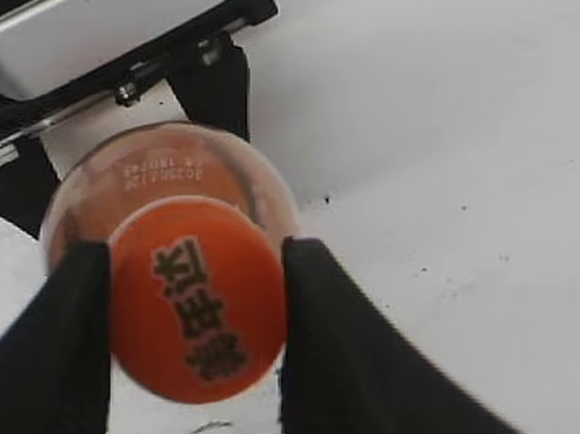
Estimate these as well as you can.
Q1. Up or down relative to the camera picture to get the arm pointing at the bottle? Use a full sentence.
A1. Per the wrist feed, pointing the jaws at the bottle needs a move up.

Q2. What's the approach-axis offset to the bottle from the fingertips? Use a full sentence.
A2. The bottle lies ahead of the gripper tips, along the gripper axis, by 9 mm.

